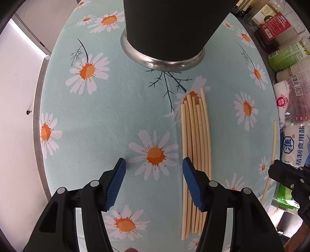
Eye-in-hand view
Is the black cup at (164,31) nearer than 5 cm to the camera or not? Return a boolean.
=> false
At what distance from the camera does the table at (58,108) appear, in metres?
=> 0.118 m
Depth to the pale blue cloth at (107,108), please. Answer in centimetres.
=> 12.5 cm
